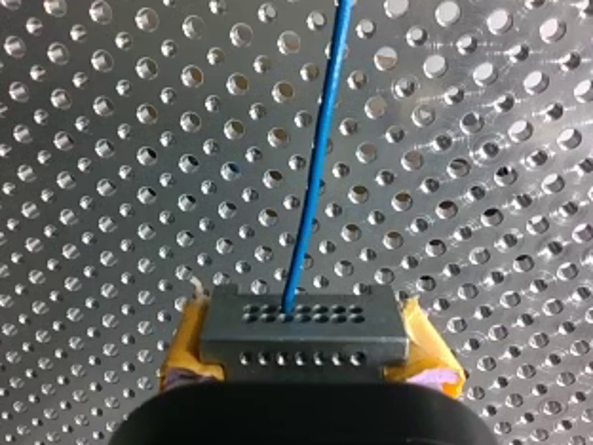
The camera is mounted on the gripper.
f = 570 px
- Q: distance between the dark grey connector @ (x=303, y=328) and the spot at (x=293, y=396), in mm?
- Approx. 36 mm.
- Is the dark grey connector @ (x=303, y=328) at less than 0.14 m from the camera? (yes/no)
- Yes.
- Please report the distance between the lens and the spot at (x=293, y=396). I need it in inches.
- Approx. 3.1 in.
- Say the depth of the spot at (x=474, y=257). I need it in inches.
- Approx. 10.6 in.
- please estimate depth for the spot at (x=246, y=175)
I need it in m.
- Approx. 0.266 m.
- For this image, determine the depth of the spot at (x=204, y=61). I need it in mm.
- Approx. 245 mm.
